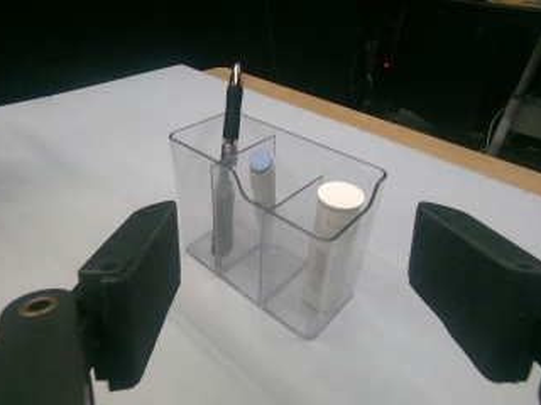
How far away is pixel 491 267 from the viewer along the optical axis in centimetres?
7.2

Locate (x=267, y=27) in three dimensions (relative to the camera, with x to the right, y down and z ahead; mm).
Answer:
(-12, -724, 1515)

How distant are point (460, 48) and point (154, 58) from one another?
1346mm

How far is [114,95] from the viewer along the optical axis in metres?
0.564

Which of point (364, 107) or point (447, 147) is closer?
point (447, 147)

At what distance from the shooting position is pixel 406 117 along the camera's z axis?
87.54 inches

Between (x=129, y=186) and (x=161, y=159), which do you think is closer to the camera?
(x=129, y=186)

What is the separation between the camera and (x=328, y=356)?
22.9 cm

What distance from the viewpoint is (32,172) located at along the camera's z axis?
375 millimetres

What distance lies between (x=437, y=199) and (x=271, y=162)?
267mm

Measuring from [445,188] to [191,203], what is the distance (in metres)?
0.276

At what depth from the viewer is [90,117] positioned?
0.495 m

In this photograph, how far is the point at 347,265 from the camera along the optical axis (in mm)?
222

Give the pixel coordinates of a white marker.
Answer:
(261, 176)

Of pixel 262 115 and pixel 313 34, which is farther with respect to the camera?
pixel 313 34

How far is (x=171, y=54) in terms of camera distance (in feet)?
4.099

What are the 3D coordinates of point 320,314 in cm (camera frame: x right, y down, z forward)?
(3.0, 6.7, 22.2)

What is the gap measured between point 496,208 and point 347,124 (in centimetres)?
25.0
